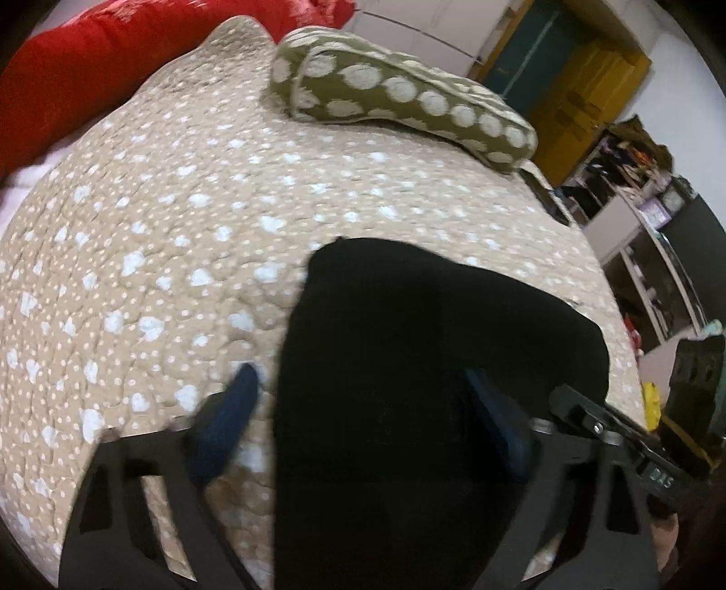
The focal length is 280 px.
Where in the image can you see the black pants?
(422, 363)

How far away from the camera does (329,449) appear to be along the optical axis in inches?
3.70

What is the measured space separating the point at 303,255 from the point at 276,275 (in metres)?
0.023

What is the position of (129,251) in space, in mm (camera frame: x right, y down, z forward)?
(-140, -28, 127)

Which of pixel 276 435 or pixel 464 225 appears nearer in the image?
pixel 276 435

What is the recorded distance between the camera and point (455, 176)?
310 millimetres

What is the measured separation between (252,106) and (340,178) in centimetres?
18.1

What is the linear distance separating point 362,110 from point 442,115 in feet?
0.349

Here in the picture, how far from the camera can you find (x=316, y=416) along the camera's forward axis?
0.337ft

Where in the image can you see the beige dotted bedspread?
(172, 236)

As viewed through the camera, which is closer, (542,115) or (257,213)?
(257,213)

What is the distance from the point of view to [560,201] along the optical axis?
0.481 meters

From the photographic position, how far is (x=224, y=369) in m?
0.118

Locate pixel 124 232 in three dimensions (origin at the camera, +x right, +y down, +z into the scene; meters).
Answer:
(-0.152, -0.042, 0.130)

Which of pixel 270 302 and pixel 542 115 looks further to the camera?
pixel 542 115

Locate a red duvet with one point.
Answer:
[86,68]

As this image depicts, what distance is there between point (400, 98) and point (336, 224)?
0.205 metres

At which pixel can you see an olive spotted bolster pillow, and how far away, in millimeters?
(399, 100), 265 millimeters

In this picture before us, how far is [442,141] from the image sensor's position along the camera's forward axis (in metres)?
0.354

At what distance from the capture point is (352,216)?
0.659 ft

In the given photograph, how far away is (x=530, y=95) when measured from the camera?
6.866 ft
